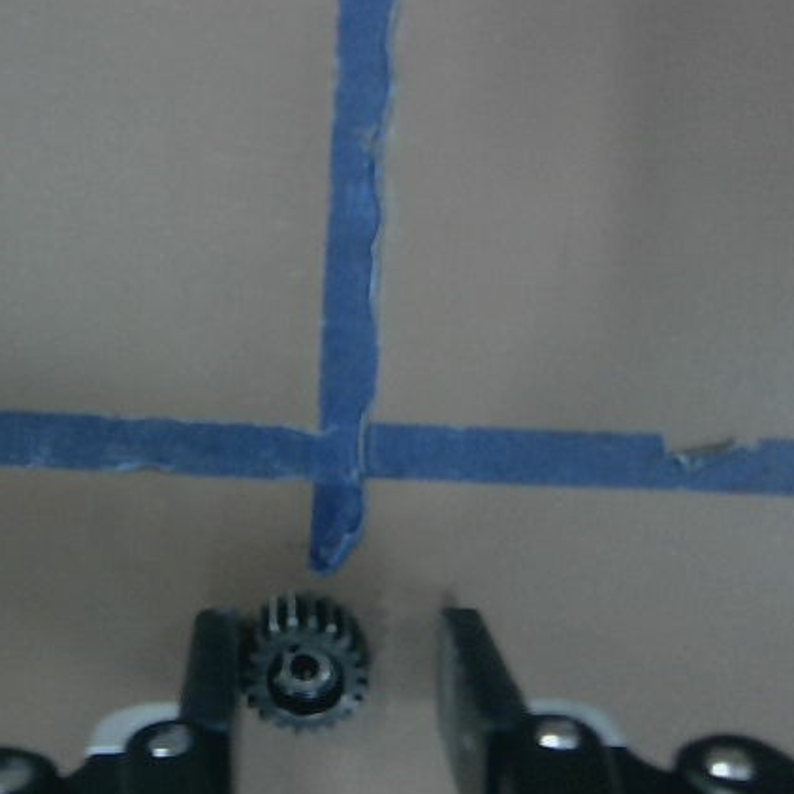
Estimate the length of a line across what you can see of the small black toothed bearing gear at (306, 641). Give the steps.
Real size: about 2.3 cm
Opposite edges: (306, 595), (306, 729)
Size in the image = 729 - 595 = 134 px
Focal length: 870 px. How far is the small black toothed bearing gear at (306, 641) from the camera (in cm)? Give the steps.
Depth = focal length * real size / size in the image = 870 * 2.3 / 134 = 14.9 cm
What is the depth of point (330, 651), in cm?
15.1
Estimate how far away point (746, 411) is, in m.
0.15
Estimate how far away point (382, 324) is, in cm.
14.9
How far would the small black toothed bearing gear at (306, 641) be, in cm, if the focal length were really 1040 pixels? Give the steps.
Depth = focal length * real size / size in the image = 1040 * 2.3 / 134 = 17.9 cm
